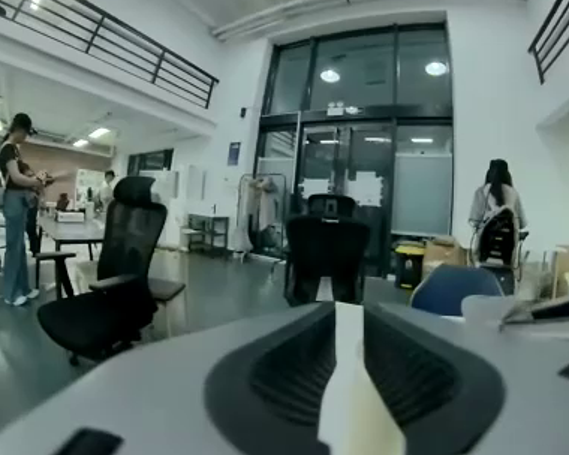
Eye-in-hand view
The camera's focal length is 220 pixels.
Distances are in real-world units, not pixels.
- point-to-point distance the spot at x=415, y=174–the spot at x=530, y=175: 1.62 meters
- depth of the spot at x=303, y=90: 3.71 meters
- distance camera to the spot at x=415, y=174: 2.79 meters
- the spot at x=530, y=175 observed depth: 1.66 meters
- depth reading for the spot at x=252, y=264: 3.85 meters
- nearest to cam (the spot at x=256, y=139|the spot at x=180, y=315): the spot at x=180, y=315
- the spot at x=271, y=229 camera distance: 3.98 meters
